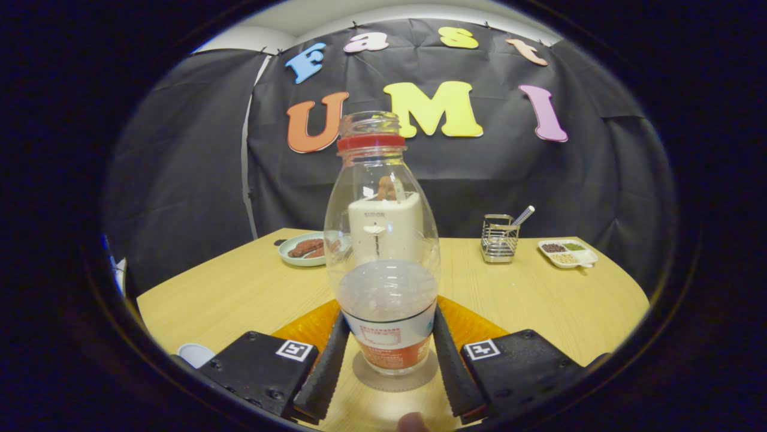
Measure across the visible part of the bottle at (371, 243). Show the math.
True size ~ 5.7 cm
Opposite edges: (325, 247), (438, 239)
Apparent size = sqrt((438 - 325)**2 + (247 - 239)**2) = 113 px
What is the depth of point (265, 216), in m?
0.874
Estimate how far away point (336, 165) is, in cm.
70.7
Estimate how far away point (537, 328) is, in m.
0.167
